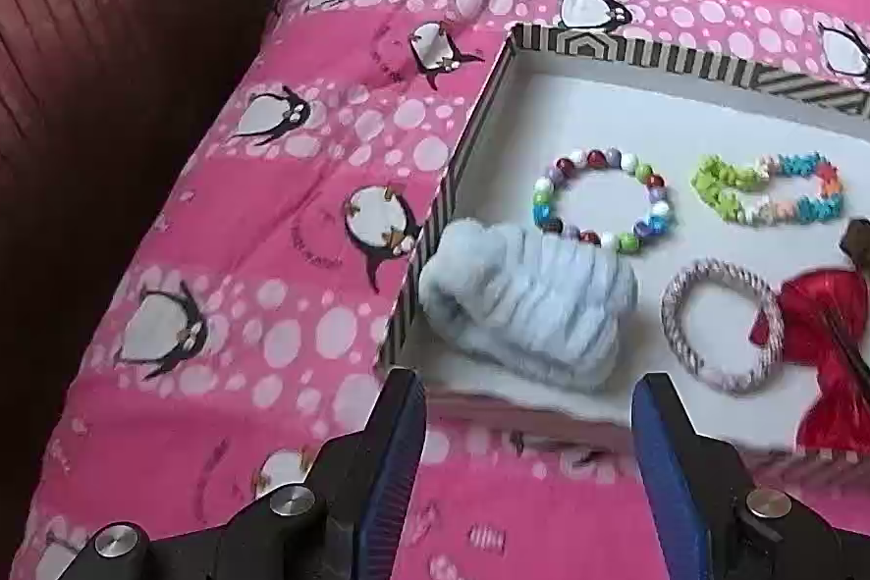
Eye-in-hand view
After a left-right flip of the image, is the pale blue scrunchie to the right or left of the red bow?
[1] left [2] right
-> [2]
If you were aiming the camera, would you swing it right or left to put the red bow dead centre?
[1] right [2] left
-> [1]
